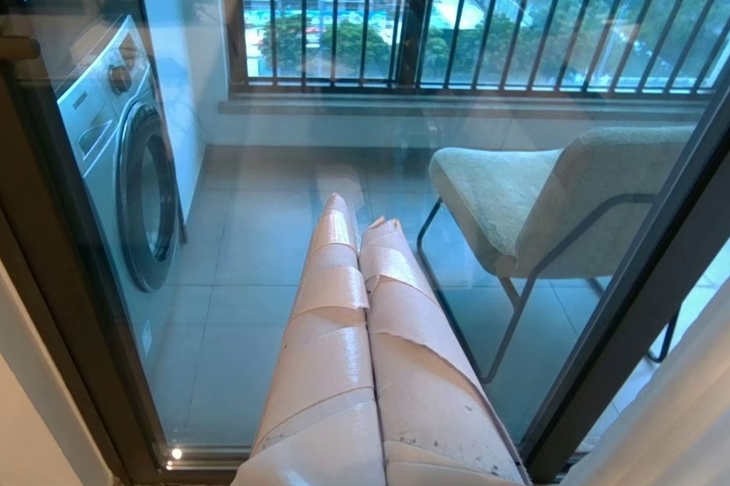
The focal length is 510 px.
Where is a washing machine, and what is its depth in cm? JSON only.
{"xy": [110, 105], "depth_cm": 58.5}
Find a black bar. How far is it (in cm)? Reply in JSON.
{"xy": [691, 39], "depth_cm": 54.0}
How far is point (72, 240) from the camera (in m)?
0.66
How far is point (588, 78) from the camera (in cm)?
56.9
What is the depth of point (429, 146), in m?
0.63
